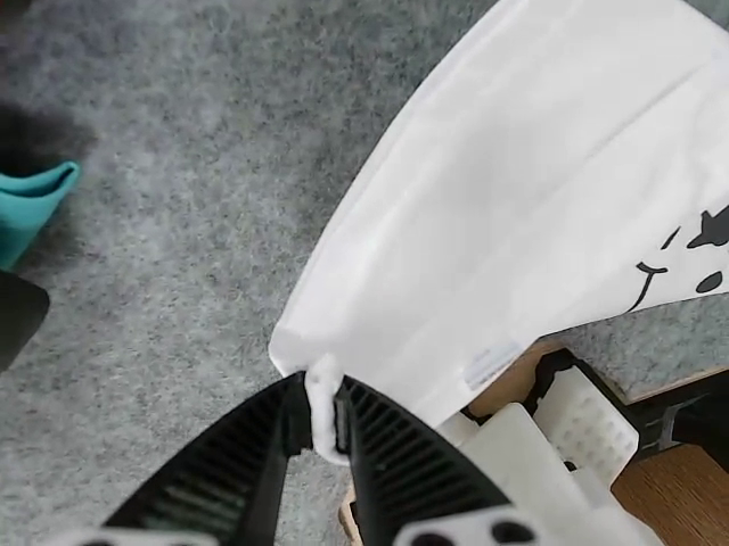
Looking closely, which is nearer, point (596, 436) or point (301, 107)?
point (301, 107)

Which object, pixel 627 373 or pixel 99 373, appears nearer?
pixel 99 373

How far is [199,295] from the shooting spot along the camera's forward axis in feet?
0.552

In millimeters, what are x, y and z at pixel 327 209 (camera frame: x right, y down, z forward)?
(-8, -18, 159)

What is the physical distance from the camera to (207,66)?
13.1 cm

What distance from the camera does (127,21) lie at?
4.82 inches

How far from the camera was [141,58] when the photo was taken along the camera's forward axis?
0.418 feet

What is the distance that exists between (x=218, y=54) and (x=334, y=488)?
0.190 meters

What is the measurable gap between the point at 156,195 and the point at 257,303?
0.159 feet

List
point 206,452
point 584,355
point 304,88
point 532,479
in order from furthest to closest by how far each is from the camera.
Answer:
point 584,355 → point 532,479 → point 304,88 → point 206,452

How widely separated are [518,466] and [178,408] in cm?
12.5

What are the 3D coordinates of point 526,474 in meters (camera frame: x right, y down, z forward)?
(0.060, 0.071, 0.179)

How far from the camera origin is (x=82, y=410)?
0.609 feet

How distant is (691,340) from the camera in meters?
0.234

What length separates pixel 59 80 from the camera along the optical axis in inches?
4.99

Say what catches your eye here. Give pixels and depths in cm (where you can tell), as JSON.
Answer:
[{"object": "white shirt", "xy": [535, 205]}, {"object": "teal cloth", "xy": [29, 209], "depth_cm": 12.4}]

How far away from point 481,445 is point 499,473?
13mm

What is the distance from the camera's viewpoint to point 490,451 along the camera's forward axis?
0.191 meters
